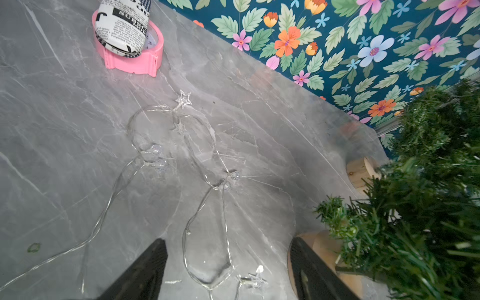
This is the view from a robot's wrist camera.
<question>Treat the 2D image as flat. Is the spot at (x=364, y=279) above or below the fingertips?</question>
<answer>below</answer>
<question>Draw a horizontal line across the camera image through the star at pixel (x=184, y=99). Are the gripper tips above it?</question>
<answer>no</answer>
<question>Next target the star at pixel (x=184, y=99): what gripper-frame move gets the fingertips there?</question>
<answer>left 9 cm, up 3 cm, forward 27 cm</answer>
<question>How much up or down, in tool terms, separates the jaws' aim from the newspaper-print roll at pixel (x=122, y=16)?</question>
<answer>up 14 cm</answer>
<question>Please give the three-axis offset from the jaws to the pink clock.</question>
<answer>left 15 cm, up 8 cm, forward 26 cm</answer>
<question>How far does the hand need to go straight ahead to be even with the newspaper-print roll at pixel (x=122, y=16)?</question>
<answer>about 23 cm</answer>
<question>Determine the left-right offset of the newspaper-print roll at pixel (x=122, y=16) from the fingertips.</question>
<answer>left 15 cm</answer>
